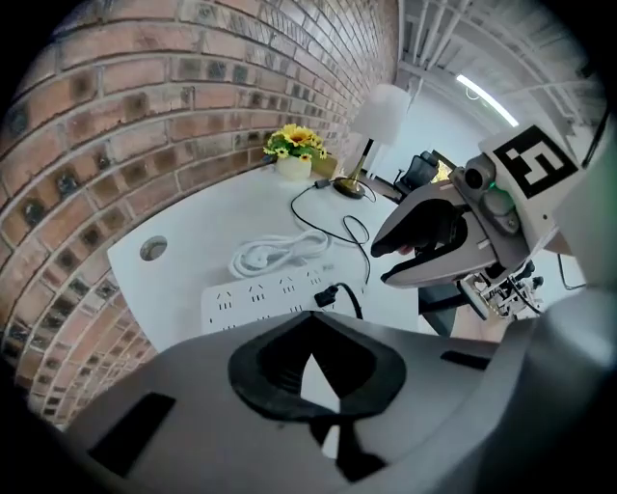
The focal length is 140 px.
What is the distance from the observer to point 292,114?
0.455 meters

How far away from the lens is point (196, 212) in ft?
0.888

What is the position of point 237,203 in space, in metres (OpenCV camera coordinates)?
(-0.173, -0.093, 0.327)

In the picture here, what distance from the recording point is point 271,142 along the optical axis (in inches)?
15.30

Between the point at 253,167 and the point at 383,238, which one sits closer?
the point at 383,238

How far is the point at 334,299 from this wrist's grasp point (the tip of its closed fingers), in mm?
88

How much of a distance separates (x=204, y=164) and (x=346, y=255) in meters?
0.409

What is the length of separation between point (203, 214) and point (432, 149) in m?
3.949

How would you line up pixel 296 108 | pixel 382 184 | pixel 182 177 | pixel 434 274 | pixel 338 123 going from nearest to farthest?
pixel 434 274 < pixel 182 177 < pixel 296 108 < pixel 338 123 < pixel 382 184

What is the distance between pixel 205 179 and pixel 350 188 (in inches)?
18.16

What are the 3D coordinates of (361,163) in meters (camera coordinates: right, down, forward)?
(0.185, -0.275, 0.460)

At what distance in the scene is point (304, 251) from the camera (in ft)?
0.876

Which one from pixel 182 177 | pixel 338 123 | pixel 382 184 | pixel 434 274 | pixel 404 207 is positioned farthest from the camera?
pixel 382 184

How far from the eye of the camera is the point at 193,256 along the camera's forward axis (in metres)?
0.209

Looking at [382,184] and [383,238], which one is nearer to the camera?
[383,238]

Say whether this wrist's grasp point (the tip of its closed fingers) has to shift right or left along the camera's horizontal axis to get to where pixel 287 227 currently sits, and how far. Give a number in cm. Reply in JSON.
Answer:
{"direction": "left", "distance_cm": 5.4}

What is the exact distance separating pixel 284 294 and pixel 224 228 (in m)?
0.188

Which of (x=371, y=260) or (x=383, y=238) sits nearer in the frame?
(x=383, y=238)

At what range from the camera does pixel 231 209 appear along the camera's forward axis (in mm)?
307

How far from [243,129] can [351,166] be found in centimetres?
252.8

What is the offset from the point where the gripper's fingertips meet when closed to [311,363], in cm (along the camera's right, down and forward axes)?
(-0.4, 10.4, 4.5)

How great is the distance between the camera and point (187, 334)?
0.445 feet

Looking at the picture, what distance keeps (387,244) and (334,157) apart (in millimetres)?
507

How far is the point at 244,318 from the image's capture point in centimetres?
15.4

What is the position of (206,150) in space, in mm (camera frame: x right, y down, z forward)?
(-247, -222, 275)

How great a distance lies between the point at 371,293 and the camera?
25.5 cm

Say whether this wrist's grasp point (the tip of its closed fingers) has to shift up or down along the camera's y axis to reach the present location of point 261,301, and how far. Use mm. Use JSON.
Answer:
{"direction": "down", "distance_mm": 23}
